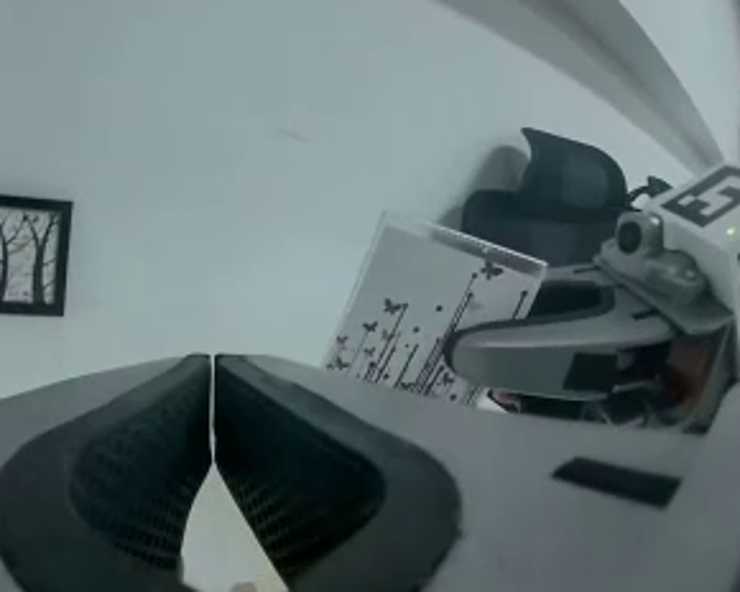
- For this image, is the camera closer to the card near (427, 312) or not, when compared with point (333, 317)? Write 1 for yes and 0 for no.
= 1
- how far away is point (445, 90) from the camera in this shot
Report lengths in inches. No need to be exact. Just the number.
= 27
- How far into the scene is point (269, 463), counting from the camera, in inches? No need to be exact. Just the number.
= 4
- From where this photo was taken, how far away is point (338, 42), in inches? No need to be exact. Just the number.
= 20
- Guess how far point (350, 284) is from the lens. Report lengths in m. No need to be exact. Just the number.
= 0.71
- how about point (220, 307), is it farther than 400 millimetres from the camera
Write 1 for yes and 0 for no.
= 1
